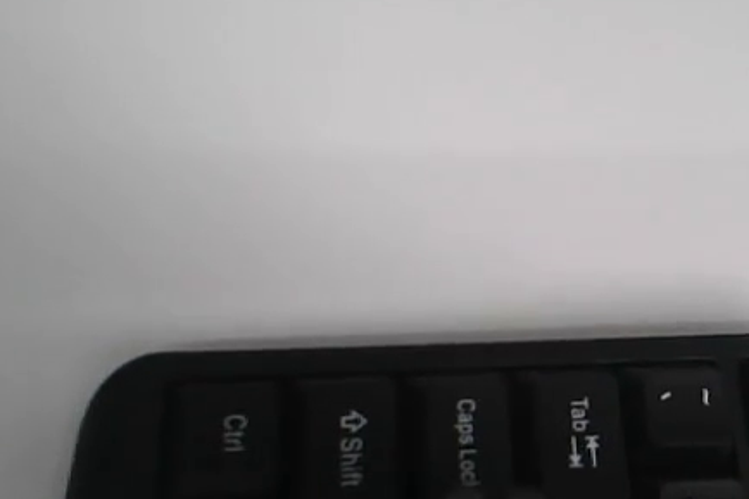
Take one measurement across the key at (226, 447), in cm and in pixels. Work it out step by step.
Physical size ~ 1.6 cm
Opposite edges: (175, 447), (278, 447)
Size in the image = 278 - 175 = 103 px
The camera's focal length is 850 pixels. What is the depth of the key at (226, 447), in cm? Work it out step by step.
Distance from the camera = focal length * physical size / size in the image = 850 * 1.6 / 103 = 13.2 cm
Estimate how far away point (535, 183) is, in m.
0.181
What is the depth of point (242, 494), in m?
0.134
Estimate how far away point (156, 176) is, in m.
0.170
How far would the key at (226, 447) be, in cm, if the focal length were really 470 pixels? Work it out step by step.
Distance from the camera = focal length * physical size / size in the image = 470 * 1.6 / 103 = 7.3 cm
